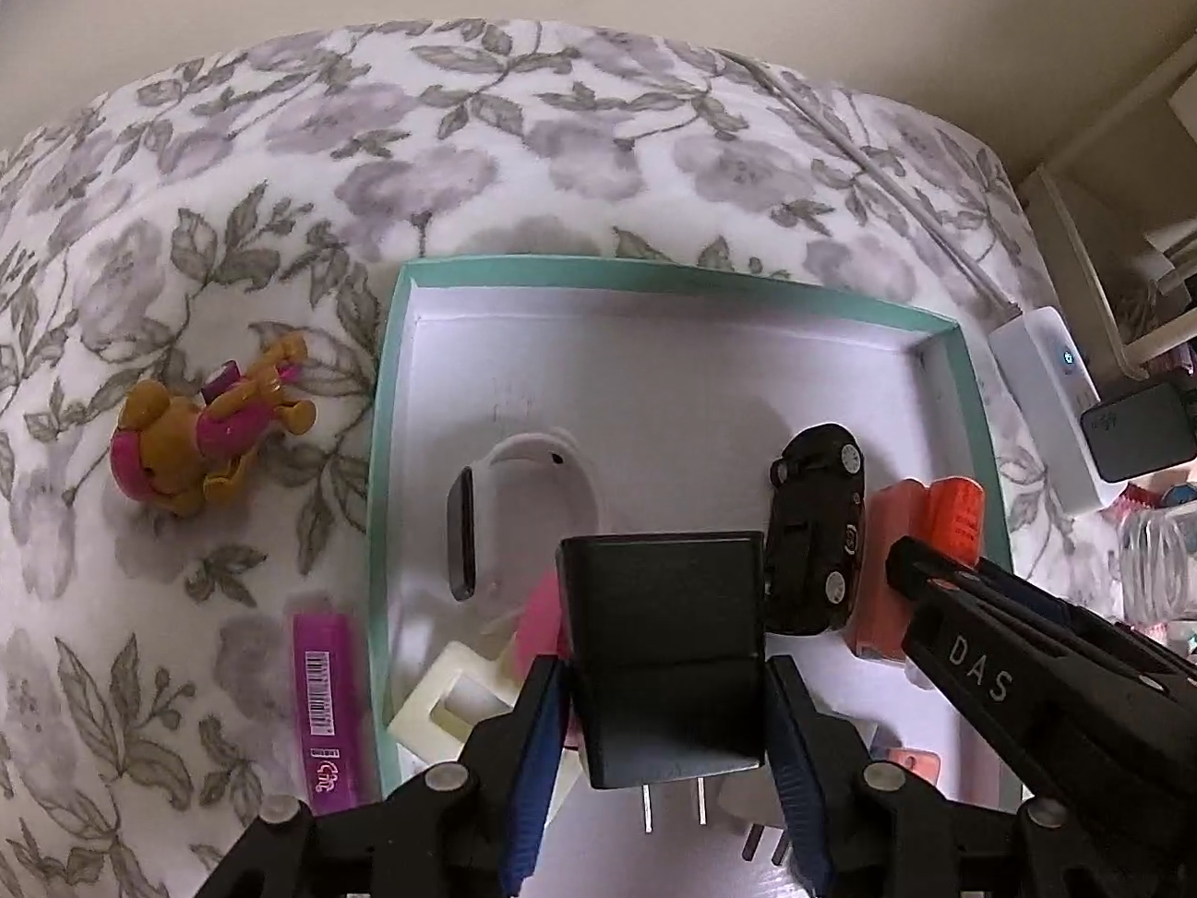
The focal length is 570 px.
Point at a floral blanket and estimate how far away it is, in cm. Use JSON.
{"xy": [664, 148], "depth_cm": 23.5}
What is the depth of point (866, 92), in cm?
30.7
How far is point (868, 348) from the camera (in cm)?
23.8
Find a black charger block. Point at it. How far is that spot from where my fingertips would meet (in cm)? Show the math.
Where the fingertips would meet: pixel (658, 672), depth ≈ 13.1 cm
Black charger block: pixel (664, 615), depth ≈ 11.1 cm
Ahead = object depth − fingertip depth = 11.1 − 13.1 = -2.0 cm
Right of the fingertips ≈ 0.1 cm
Down from the fingertips ≈ -1.7 cm
Total distance = √(ahead² + right² + down²) = √((-2.0)² + 0.1² + (-1.7)²) = 2.6 cm
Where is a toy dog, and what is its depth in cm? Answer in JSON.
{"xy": [177, 456], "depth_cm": 13.2}
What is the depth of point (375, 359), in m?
0.182
